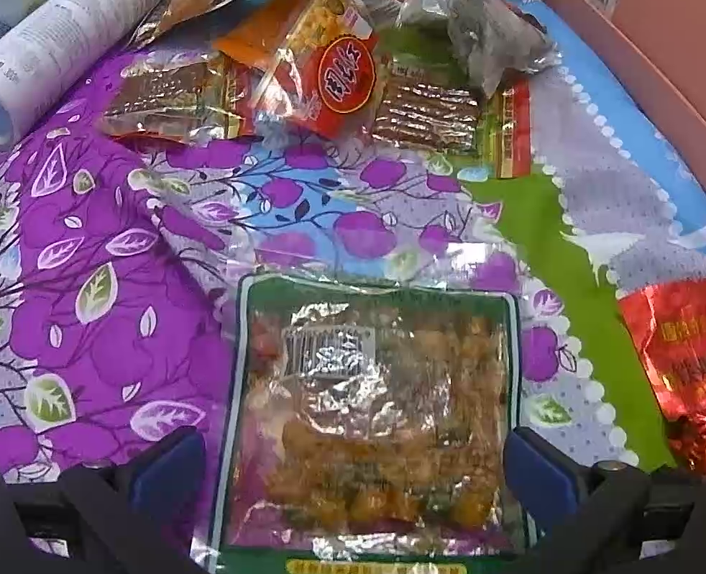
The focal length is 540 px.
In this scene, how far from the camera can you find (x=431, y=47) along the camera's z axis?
28.9 centimetres

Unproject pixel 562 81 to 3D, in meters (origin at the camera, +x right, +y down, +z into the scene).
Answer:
(0.125, -0.124, 0.290)

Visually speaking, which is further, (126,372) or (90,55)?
(90,55)

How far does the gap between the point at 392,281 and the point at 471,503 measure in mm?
85

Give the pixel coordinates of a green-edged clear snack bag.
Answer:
[372, 426]

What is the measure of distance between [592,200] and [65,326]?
0.234m

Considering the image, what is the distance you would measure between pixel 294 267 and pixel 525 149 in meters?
0.132

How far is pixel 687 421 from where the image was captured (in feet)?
0.520

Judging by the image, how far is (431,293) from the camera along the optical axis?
187 mm

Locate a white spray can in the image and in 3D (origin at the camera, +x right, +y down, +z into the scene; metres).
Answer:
(70, 38), at (-0.173, -0.154, 0.271)

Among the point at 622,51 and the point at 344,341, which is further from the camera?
the point at 622,51

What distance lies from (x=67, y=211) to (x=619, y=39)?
0.332 m

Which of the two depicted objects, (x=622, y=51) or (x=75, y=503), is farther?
(x=622, y=51)

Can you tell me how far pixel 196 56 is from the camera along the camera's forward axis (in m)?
0.305

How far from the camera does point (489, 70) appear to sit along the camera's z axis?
0.269 metres

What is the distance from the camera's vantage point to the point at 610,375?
177 mm

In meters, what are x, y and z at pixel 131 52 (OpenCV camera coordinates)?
(-0.150, -0.161, 0.319)

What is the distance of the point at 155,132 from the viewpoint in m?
0.250

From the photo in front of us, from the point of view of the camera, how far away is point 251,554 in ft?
0.459
